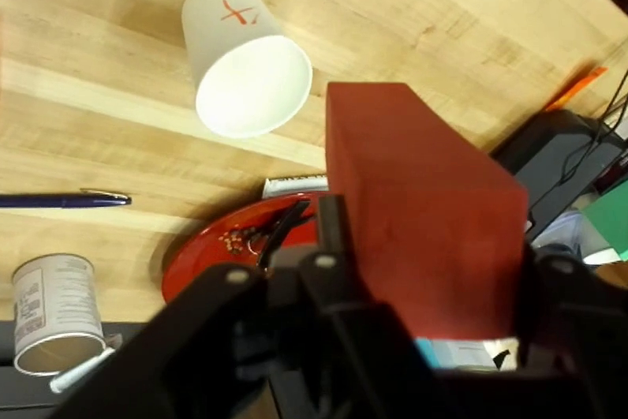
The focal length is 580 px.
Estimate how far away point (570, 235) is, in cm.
92.7
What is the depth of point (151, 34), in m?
0.409
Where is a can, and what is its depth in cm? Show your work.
Location: (58, 327)
Edges: (58, 254), (60, 371)
Apparent span = √((60 − 58)² + (371 − 254)²) = 117 px
True span ≈ 11.0 cm
Distance from the camera = focal length × true span / apparent span = 580 × 11.0 / 117 = 54.5 cm
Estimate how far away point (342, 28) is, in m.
0.466
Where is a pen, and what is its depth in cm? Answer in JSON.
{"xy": [87, 198], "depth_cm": 50.5}
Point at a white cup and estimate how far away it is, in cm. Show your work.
Location: (252, 68)
Edges: (190, 63), (298, 46)
Apparent span = √((298 − 190)² + (63 − 46)²) = 109 px
True span ≈ 6.7 cm
Distance from the camera = focal length × true span / apparent span = 580 × 6.7 / 109 = 35.7 cm
